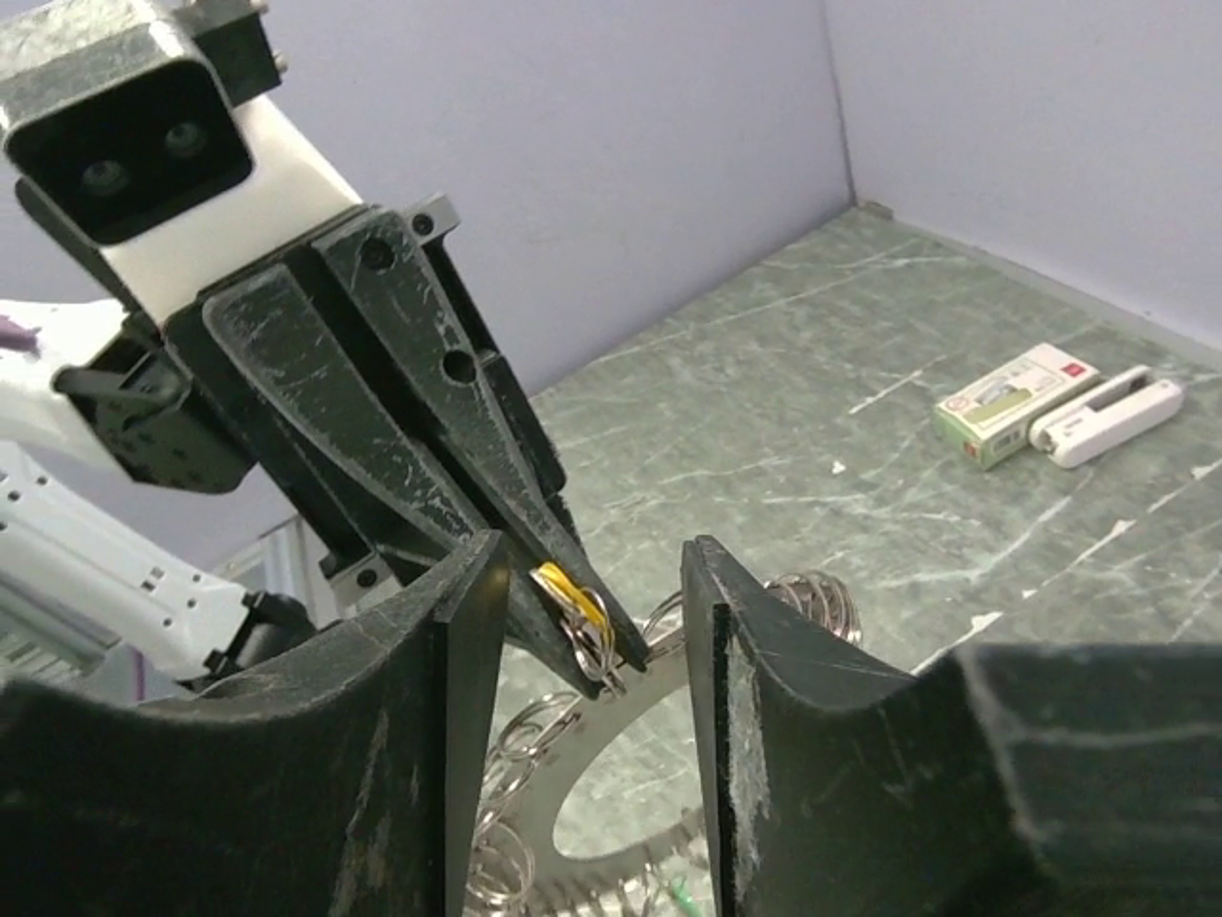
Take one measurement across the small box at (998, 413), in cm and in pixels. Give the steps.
Real span ≈ 11.7 cm
Endpoints: (952, 442), (1083, 363)
Apparent span = √((1083 - 952)² + (442 - 363)²) = 153 px
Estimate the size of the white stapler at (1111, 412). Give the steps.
Real span ≈ 10.5 cm
Endpoints: (1040, 450), (1171, 382)
Apparent span = √((1171 - 1040)² + (450 - 382)²) = 148 px
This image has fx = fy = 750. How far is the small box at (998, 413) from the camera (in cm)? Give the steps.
Distance = focal length × real span / apparent span = 750 × 11.7 / 153 = 57.4 cm
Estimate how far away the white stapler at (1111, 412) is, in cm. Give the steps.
Distance = focal length × real span / apparent span = 750 × 10.5 / 148 = 53.2 cm
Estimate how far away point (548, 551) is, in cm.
17.3
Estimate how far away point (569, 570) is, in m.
0.173
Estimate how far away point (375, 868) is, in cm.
7.1
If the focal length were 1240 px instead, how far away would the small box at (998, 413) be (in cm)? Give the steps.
Distance = focal length × real span / apparent span = 1240 × 11.7 / 153 = 94.8 cm
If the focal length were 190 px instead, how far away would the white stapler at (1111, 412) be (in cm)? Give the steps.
Distance = focal length × real span / apparent span = 190 × 10.5 / 148 = 13.5 cm
